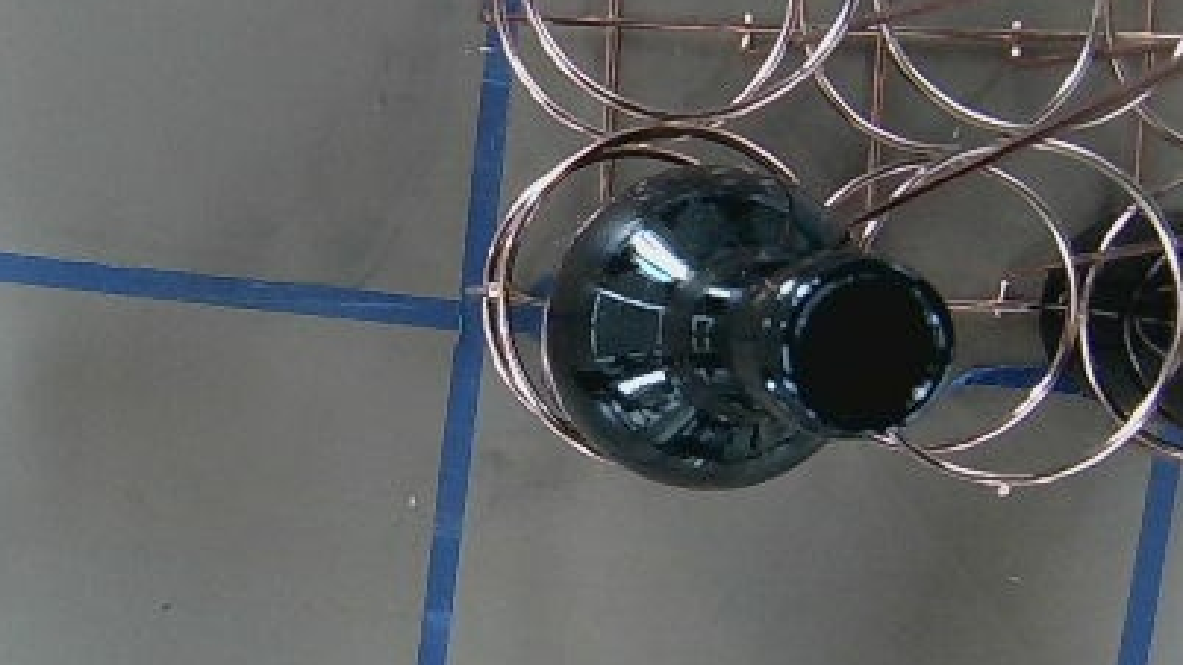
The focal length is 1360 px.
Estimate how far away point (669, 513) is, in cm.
46.0
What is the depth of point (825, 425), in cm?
20.2
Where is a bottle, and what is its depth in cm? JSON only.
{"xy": [719, 336], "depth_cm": 25.1}
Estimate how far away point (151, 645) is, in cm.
46.6
